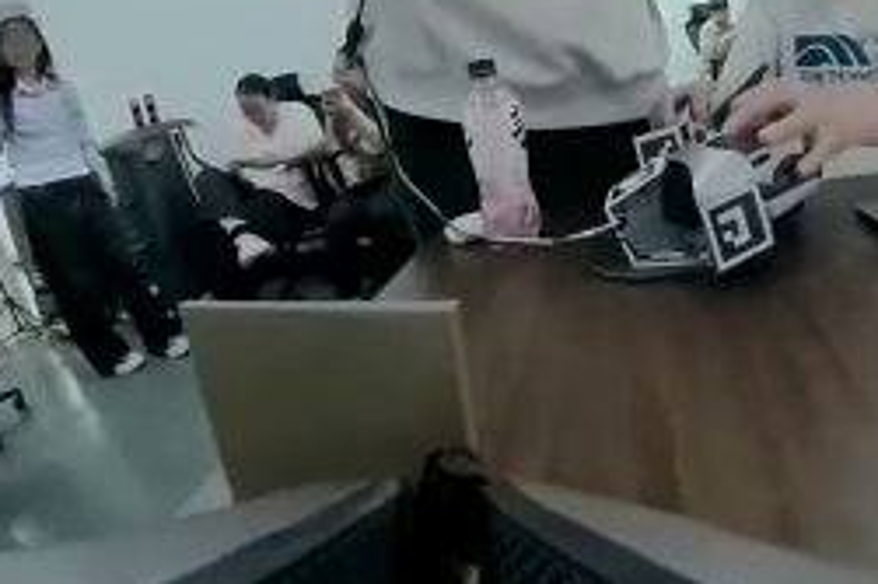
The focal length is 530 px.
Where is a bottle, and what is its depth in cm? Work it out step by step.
Location: (498, 148)
Edge pixels: (482, 59), (513, 238)
Apparent span = sqrt((513 - 482)^2 + (238 - 59)^2) = 182 px
Real span ≈ 20.2 cm
Distance = focal length * real span / apparent span = 530 * 20.2 / 182 = 58.8 cm
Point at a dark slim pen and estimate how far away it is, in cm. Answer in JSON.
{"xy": [439, 536], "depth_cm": 10.5}
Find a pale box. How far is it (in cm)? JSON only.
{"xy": [320, 389], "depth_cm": 12.0}
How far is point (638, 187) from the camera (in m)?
0.463
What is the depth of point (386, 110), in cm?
72.2
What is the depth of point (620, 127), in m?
0.674
